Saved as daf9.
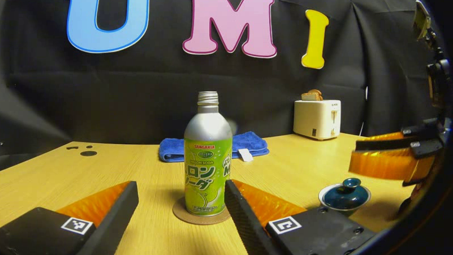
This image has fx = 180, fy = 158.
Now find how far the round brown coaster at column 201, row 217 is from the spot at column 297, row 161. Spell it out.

thirteen inches

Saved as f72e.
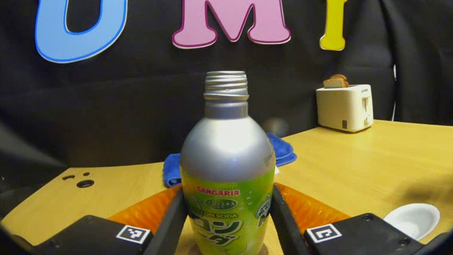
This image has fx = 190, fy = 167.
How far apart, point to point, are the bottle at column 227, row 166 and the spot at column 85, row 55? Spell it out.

twenty inches

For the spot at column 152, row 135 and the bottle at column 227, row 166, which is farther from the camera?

the spot at column 152, row 135

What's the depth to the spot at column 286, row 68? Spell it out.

twenty-one inches

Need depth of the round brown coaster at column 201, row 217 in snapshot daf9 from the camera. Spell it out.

nine inches

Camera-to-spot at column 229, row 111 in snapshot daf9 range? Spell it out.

twenty-five inches

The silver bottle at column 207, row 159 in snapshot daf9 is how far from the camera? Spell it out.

eight inches

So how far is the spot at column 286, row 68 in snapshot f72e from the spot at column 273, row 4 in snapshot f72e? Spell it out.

nine inches

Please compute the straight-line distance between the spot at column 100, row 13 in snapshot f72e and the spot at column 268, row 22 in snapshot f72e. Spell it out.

nineteen inches

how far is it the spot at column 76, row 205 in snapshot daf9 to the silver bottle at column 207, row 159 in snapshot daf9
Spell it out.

six inches

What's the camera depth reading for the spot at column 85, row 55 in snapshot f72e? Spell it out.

fourteen inches

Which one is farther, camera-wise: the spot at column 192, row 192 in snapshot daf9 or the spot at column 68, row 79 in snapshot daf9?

the spot at column 68, row 79 in snapshot daf9

